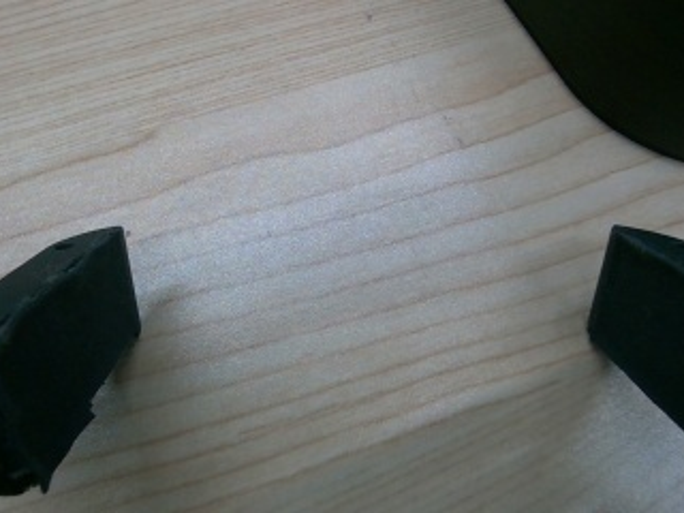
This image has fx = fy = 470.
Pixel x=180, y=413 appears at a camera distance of 3.5 inches.
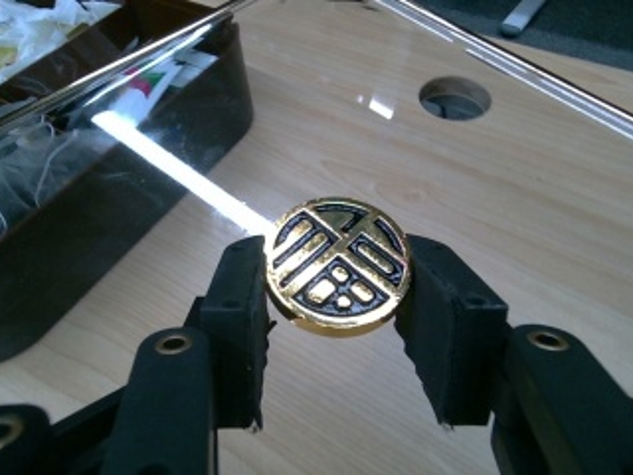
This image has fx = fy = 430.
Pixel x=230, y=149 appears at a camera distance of 11.4 inches.
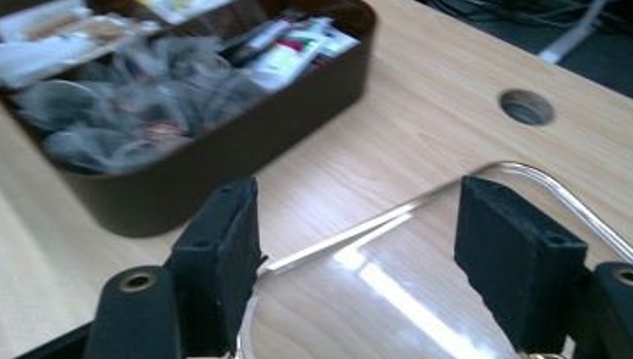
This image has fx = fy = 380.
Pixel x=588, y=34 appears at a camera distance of 62.3 inches.
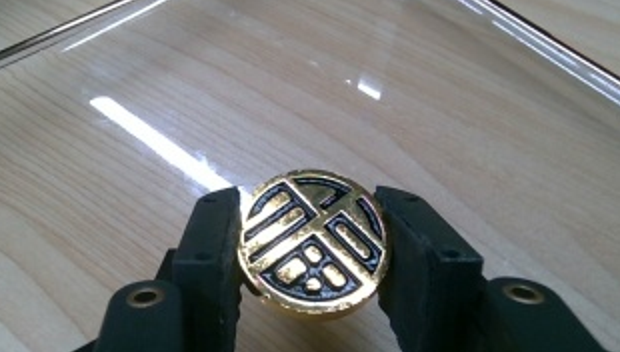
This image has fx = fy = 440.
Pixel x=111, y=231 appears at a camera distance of 5.2 inches.
